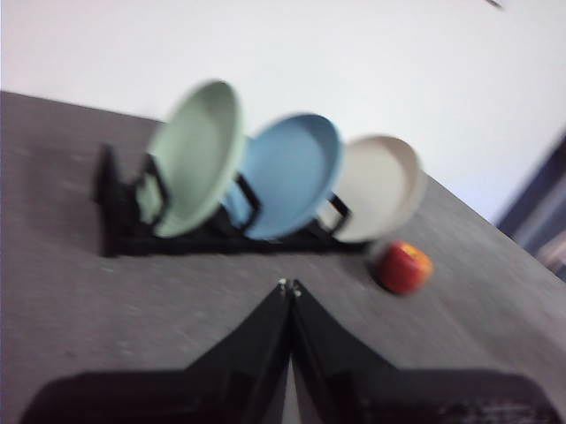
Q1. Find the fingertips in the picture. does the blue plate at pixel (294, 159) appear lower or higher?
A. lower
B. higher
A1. B. higher

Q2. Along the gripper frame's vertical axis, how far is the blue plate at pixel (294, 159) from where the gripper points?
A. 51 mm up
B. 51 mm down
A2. B. 51 mm down

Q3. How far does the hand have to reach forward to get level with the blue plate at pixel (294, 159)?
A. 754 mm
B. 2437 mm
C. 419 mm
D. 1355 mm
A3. C. 419 mm

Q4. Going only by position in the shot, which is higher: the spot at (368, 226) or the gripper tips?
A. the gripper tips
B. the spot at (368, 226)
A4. B. the spot at (368, 226)

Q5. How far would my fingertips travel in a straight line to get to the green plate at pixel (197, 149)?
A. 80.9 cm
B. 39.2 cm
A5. B. 39.2 cm

